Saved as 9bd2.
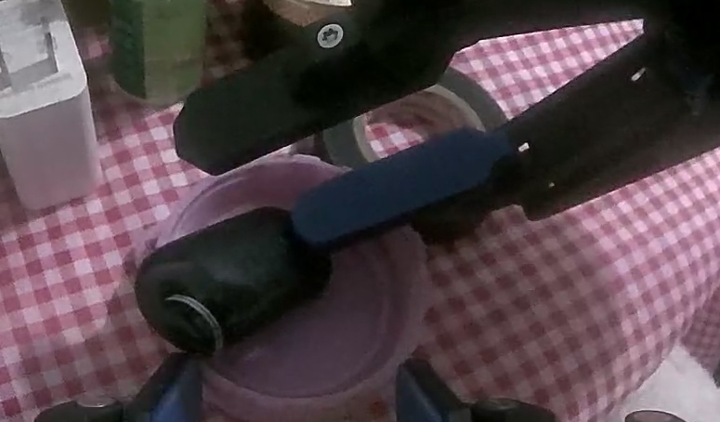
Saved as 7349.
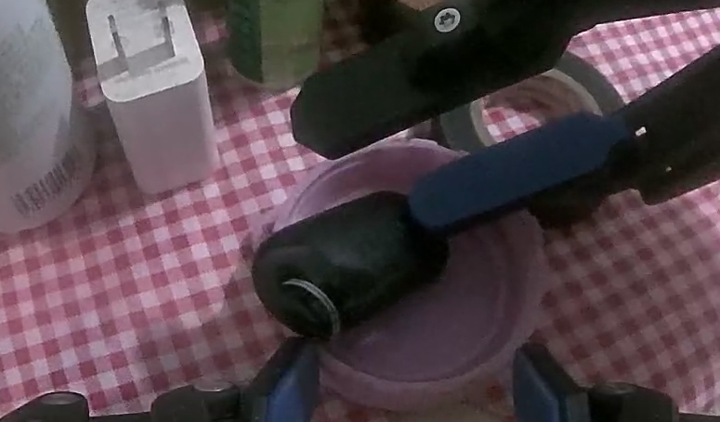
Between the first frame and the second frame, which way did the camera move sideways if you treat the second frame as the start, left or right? right
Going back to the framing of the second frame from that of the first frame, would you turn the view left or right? left
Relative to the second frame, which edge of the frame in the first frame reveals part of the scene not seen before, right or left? right
